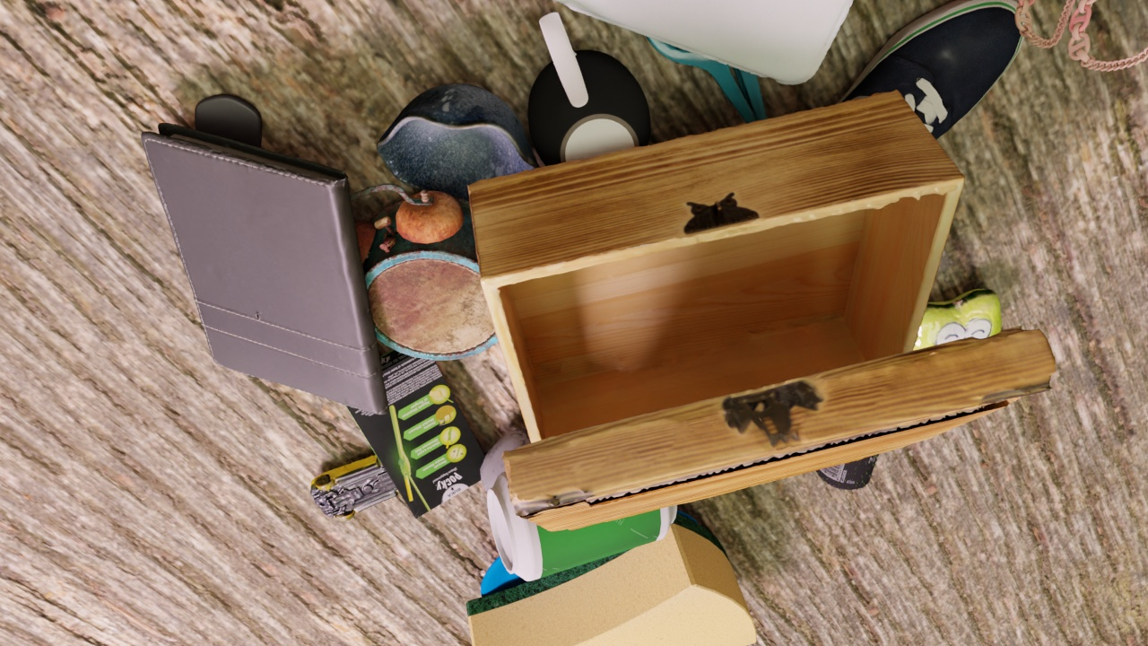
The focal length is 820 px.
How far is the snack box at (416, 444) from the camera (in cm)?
71.4
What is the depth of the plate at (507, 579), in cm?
81.3
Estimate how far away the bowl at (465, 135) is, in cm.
57.2
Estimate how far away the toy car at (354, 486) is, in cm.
75.3
